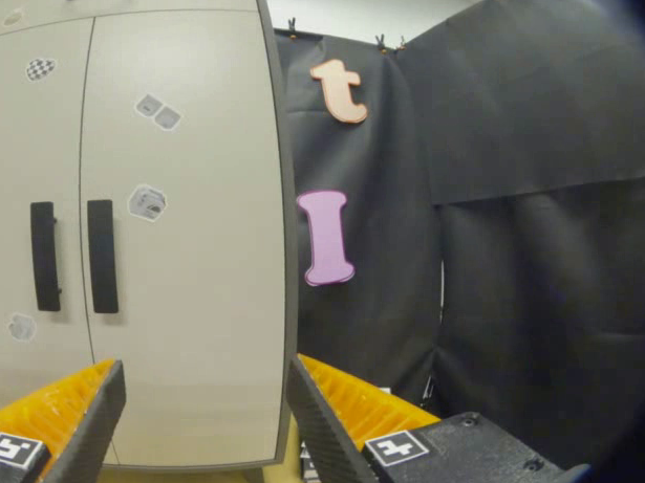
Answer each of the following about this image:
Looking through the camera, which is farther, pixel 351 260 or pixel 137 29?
pixel 351 260

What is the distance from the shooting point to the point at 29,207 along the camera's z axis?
263 millimetres

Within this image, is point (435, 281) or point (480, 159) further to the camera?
point (435, 281)

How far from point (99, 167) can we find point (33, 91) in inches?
6.82

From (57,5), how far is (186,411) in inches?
29.23

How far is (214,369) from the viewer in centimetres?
39.0

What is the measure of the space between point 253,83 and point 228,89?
3.6cm

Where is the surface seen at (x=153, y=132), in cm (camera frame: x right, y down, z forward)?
(-19.6, -15.3, 34.9)

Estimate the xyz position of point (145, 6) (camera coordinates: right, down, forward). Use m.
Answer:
(-0.220, -0.409, 0.337)

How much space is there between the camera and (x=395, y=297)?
112.2cm

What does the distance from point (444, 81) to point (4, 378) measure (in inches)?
57.12

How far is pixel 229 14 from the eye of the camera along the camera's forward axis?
0.386m

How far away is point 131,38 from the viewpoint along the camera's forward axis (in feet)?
1.086

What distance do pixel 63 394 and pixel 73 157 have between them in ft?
1.172

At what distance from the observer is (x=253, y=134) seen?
39.5cm

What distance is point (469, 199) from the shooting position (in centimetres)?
103.3

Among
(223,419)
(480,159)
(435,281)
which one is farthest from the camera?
(435,281)

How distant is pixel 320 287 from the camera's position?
101.3 centimetres

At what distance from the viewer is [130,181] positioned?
341 mm

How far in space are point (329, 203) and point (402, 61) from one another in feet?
2.560

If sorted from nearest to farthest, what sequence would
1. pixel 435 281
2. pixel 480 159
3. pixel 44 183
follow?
pixel 44 183 → pixel 480 159 → pixel 435 281

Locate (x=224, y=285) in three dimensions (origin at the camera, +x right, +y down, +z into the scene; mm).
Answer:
(-116, 61, 389)

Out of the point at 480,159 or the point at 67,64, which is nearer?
the point at 67,64
